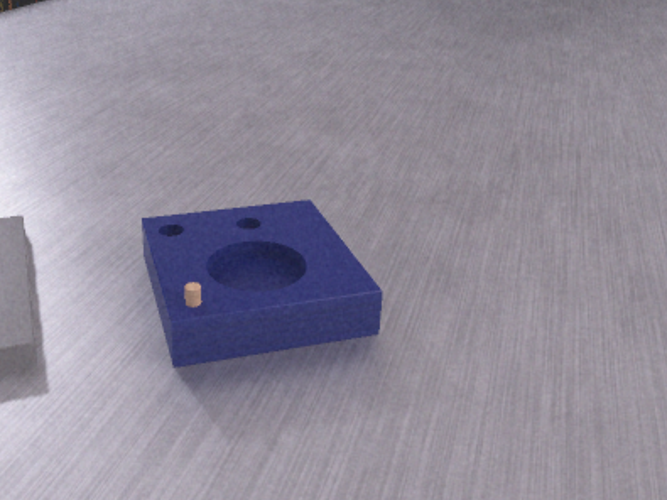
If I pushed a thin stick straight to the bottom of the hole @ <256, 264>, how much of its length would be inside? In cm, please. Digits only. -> 0.8
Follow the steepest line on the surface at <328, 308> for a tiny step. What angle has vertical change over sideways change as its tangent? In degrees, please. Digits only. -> 89
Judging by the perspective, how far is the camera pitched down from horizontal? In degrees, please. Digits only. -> 29
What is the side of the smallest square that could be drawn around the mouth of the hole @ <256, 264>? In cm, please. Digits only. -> 4.1
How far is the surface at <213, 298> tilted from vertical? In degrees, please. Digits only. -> 90
